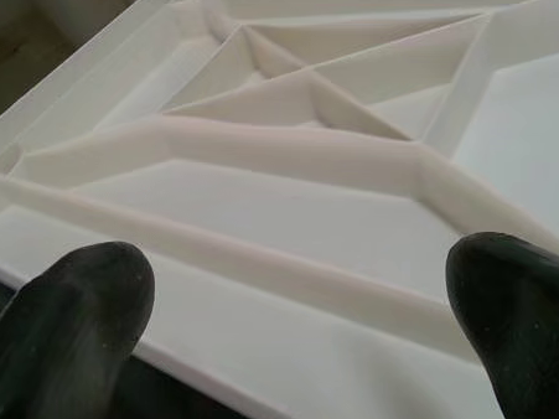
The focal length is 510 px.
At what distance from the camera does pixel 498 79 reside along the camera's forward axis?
231mm

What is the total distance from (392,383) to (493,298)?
6.9 cm

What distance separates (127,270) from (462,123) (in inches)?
6.86

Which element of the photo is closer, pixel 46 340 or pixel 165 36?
pixel 46 340

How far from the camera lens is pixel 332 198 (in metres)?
0.214

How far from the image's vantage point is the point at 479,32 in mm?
234

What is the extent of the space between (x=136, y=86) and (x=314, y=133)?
167 mm

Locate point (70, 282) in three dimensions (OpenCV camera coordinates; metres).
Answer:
(-0.030, 0.011, 0.072)

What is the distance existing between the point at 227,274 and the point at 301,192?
51mm

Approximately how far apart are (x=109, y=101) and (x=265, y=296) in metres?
0.201

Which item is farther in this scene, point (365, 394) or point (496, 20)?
point (496, 20)

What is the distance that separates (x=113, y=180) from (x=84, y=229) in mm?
37

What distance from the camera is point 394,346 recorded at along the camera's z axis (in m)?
0.155

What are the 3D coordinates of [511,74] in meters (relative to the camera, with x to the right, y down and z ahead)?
(0.103, -0.060, 0.230)

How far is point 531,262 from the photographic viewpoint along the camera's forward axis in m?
0.079

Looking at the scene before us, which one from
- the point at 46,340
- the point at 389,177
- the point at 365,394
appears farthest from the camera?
the point at 389,177

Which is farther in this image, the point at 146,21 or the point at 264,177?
the point at 146,21

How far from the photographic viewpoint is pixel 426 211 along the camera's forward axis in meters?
0.193

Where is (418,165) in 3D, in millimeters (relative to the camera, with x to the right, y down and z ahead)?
(53, -17, 197)

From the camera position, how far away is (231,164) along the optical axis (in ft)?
0.817

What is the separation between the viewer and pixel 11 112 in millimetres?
298

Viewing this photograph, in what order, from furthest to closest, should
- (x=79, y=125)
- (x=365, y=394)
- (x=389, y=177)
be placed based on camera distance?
(x=79, y=125), (x=389, y=177), (x=365, y=394)

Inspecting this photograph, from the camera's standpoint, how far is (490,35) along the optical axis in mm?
234
